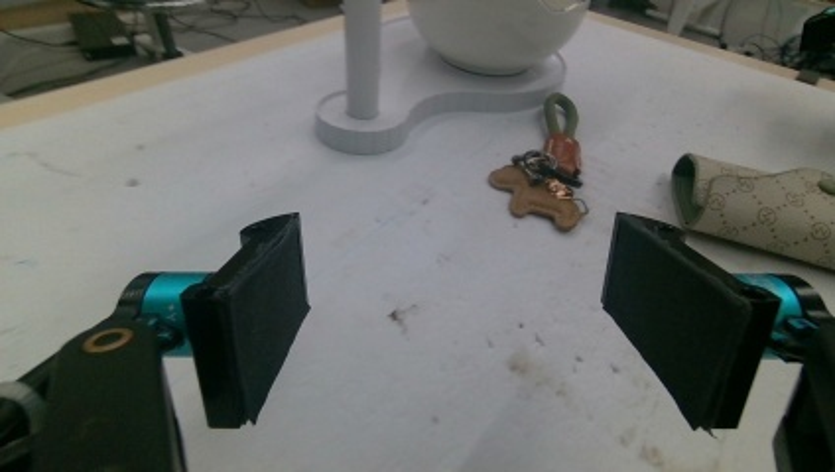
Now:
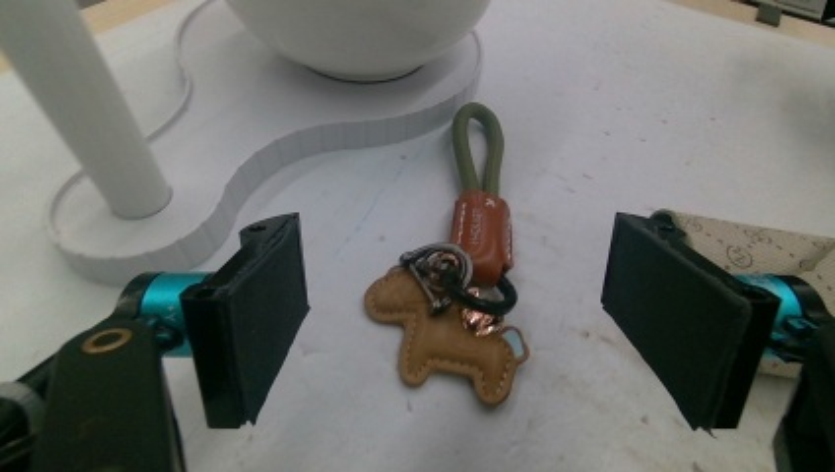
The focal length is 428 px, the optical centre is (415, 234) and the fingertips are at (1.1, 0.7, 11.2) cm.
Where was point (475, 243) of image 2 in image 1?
[559, 156]
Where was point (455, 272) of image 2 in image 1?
[547, 164]
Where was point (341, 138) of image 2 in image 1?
[471, 102]
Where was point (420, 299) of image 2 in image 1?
[523, 178]
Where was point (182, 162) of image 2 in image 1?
[381, 99]
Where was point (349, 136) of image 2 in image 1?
[477, 102]
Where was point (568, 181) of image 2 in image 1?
[621, 145]
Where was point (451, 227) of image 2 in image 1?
[544, 148]
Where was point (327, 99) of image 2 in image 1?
[463, 80]
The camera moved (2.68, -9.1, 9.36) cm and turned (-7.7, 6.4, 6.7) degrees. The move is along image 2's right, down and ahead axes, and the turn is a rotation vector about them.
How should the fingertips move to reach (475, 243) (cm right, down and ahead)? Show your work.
Match in image 1: (559, 156)
Lens distortion: small
Without the rotation = (559, 156) rotated by (7.7, -6.4, -6.7) degrees = (498, 84)
Parallax in y = 84 - 243 = -159 px
Pixels from centre = 84 - 234 = -150 px
Depth = (focal length * move down - pixels from centre * move ahead) / parallax = (428 * (-9.1) - (-150) * 9.36) / (-159) = (-3894.8 - (-1404)) / (-159) = -2490.8 / (-159) = 15.7 cm
Right of the camera = (x - centre x) * depth / focal length = (475 - 415) * 15.7 / 428 = 2.2 cm
Down from the camera = (y - centre y) * depth / focal length = (243 - 234) * 15.7 / 428 = 0.3 cm
From the fingertips = (right, down, depth) - fingertips = (2.2, 0.3, 15.7) - (1.1, 0.7, 11.2) = (1.1, -0.4, 4.5) cm
Between the fingers? no
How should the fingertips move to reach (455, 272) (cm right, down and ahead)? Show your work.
Match in image 1: (547, 164)
Lens distortion: small
Without the rotation = (547, 164) rotated by (7.7, -6.4, -6.7) degrees = (487, 94)
Parallax in y = 94 - 272 = -178 px
Pixels from centre = 94 - 234 = -140 px
Depth = (focal length * move down - pixels from centre * move ahead) / parallax = (428 * (-9.1) - (-140) * 9.36) / (-178) = (-3894.8 - (-1310.4)) / (-178) = -2584.4 / (-178) = 14.5 cm
Right of the camera = (x - centre x) * depth / focal length = (455 - 415) * 14.5 / 428 = 1.4 cm
Down from the camera = (y - centre y) * depth / focal length = (272 - 234) * 14.5 / 428 = 1.3 cm
From the fingertips = (right, down, depth) - fingertips = (1.4, 1.3, 14.5) - (1.1, 0.7, 11.2) = (0.3, 0.6, 3.3) cm
Between the fingers? no
